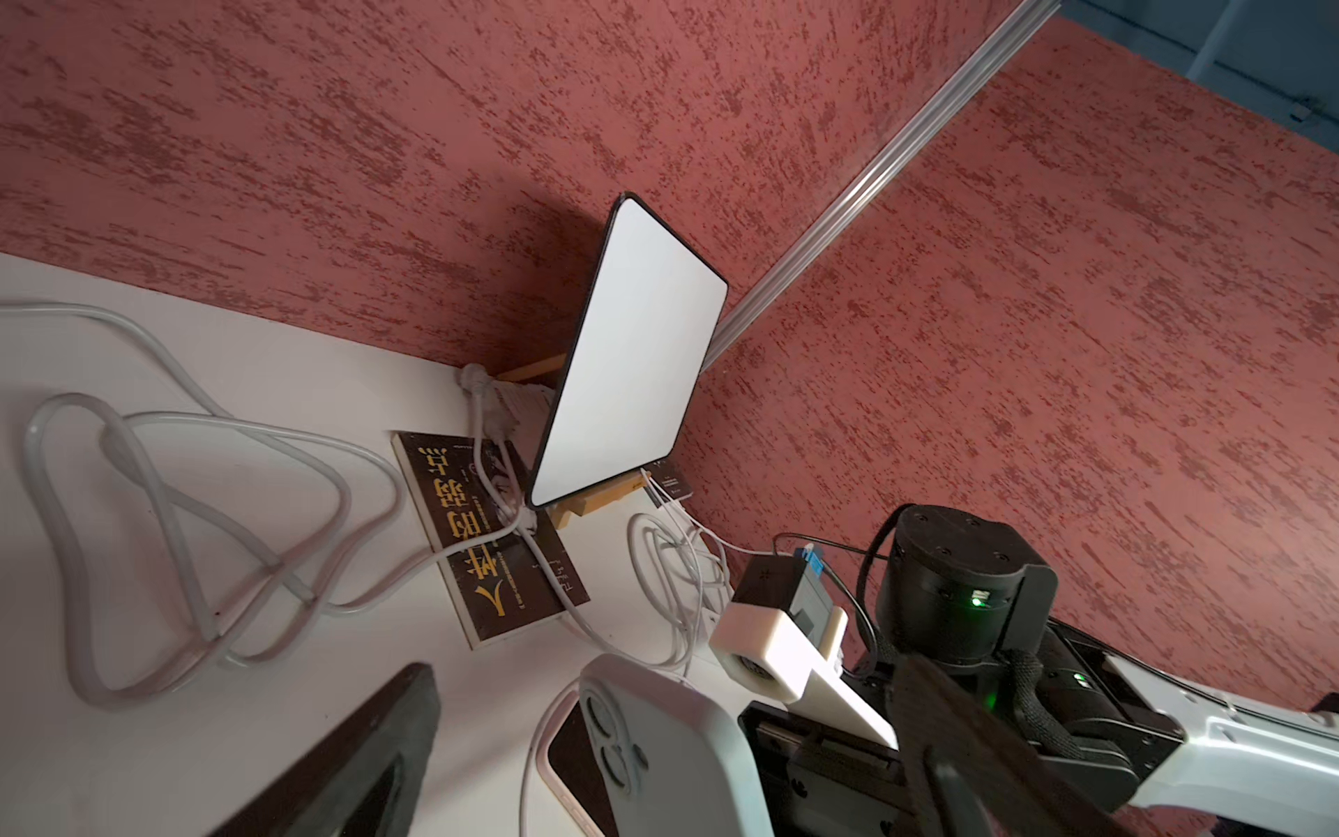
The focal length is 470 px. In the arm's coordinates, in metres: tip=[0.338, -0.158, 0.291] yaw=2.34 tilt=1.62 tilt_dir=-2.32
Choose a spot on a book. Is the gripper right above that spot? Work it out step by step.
Book: at (504, 597)
Spot straight below the gripper: below the image
Offset right in the image ≈ 0.047 m
Offset up in the image ≈ 0.261 m
Image right, in the arm's axes = (cos(yaw), sin(yaw)) = (cos(2.34), sin(2.34)) = (-0.696, 0.718)
Image up, in the arm's axes = (-sin(yaw), cos(yaw)) = (-0.718, -0.696)
Move = offset right × image right + offset up × image up = 0.047 × (-0.696, 0.718) + 0.261 × (-0.718, -0.696) = (-0.220, -0.148) m
Goal = tip + move = (0.338, -0.158) + (-0.220, -0.148) = (0.118, -0.306) m
Length of the move = √((-0.220)² + (-0.148)²) = 0.265 m
Lined up (within 0.02 m)? 0.265 ≥ 0.02, so no
